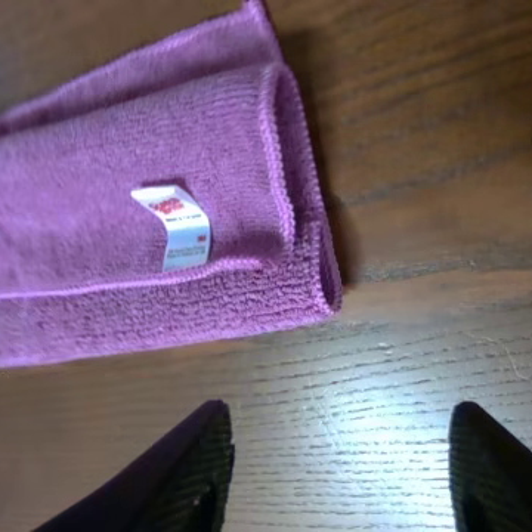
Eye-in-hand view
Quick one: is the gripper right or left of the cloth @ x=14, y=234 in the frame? right
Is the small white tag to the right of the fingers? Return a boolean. False
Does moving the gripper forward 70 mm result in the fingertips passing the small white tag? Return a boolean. False
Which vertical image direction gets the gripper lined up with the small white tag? up
